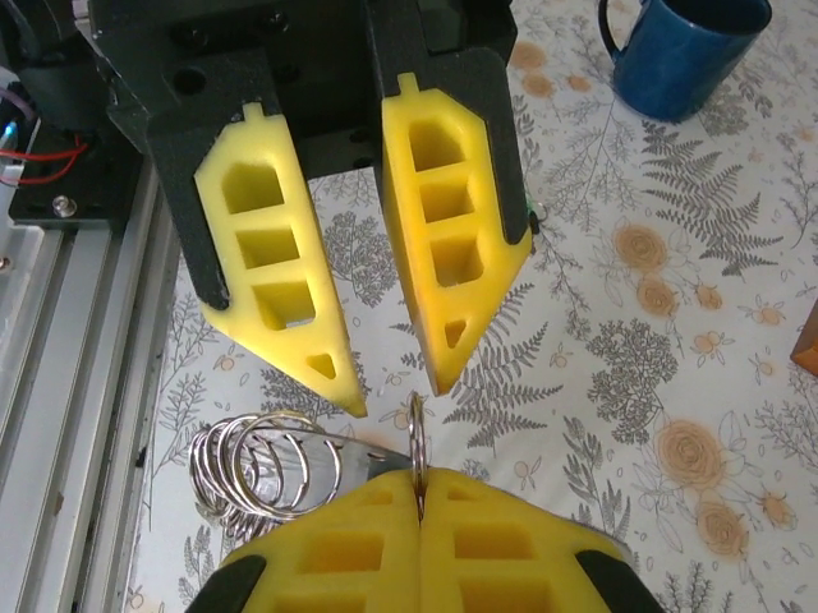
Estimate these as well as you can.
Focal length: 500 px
Should the end effector go left or right so it's aligned with the blue mug at [685, 45]? Reply in plain English. Answer: Right, that's it.
Should the gripper go up or down in the onboard camera view so it's aimed squarely at the blue mug at [685, 45]? Reply in plain English. Answer: Go up to aim at the blue mug at [685, 45].
